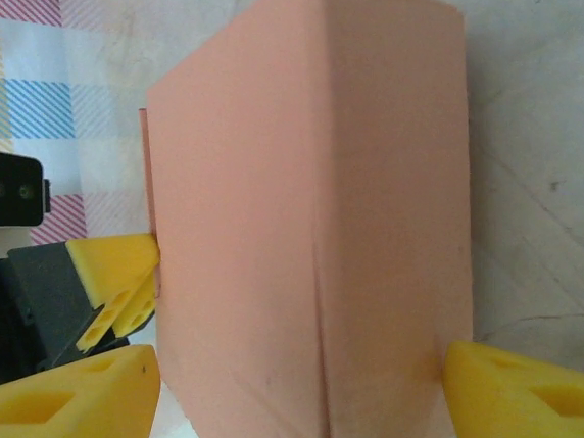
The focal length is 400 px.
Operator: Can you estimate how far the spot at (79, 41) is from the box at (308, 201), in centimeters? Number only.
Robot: 53.4
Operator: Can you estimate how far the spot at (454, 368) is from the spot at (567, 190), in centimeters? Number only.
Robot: 4.7
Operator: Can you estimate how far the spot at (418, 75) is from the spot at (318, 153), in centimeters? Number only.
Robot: 2.9
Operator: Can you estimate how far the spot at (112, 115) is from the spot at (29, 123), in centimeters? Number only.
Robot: 29.9
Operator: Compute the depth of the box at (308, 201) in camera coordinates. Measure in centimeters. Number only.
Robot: 7.7
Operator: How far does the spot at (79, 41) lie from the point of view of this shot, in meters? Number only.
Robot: 0.487
